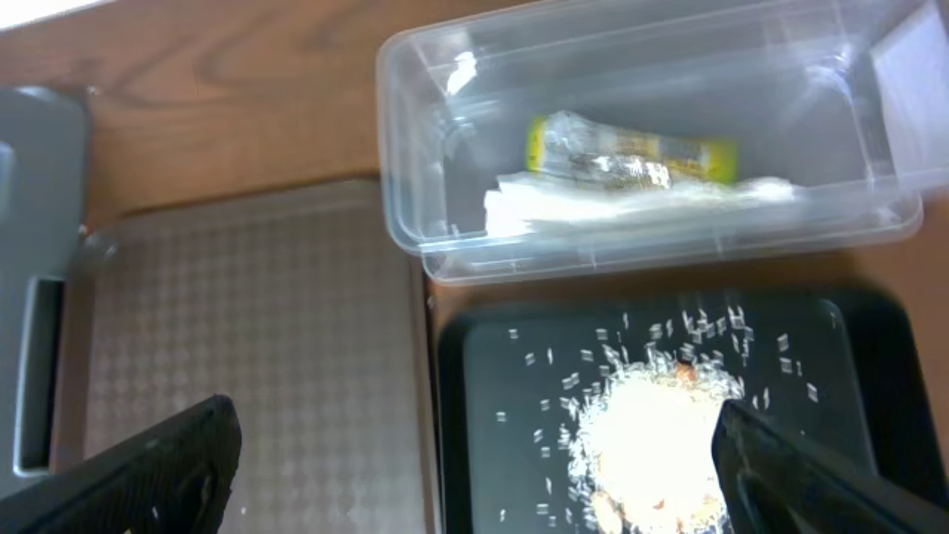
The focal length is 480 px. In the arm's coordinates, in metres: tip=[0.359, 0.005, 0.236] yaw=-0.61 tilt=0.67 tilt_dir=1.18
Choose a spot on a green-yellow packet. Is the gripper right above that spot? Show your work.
Green-yellow packet: pixel (629, 149)
Going straight down, the gripper lands at: (532, 394)
Offset right in the image: about 0.069 m
Offset up in the image: about 0.158 m
Image right, in the arm's axes = (cos(yaw), sin(yaw)) = (cos(-0.61), sin(-0.61)) = (0.820, -0.573)
Image up, in the arm's axes = (-sin(yaw), cos(yaw)) = (0.573, 0.820)
Move = offset right * image right + offset up * image up = 0.069 * (0.820, -0.573) + 0.158 * (0.573, 0.820) = (0.147, 0.090) m
Goal = tip + move = (0.359, 0.005) + (0.147, 0.090) = (0.506, 0.095) m
Distance to move = sqrt(0.147^2 + 0.090^2) = 0.172 m
Lined up (within 0.02 m)? 0.172 >= 0.02, so no
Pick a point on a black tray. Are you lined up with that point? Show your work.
Black tray: pixel (845, 371)
Going straight down, the gripper lands at: (532, 394)
Offset right in the image: about 0.197 m
Offset up in the image: about 0.015 m
Image right, in the arm's axes = (cos(yaw), sin(yaw)) = (cos(-0.61), sin(-0.61)) = (0.820, -0.573)
Image up, in the arm's axes = (-sin(yaw), cos(yaw)) = (0.573, 0.820)
Move = offset right * image right + offset up * image up = 0.197 * (0.820, -0.573) + 0.015 * (0.573, 0.820) = (0.170, -0.101) m
Goal = tip + move = (0.359, 0.005) + (0.170, -0.101) = (0.529, -0.096) m
Distance to move = sqrt(0.170^2 + (-0.101)^2) = 0.198 m
Lined up (within 0.02 m)? 0.198 >= 0.02, so no
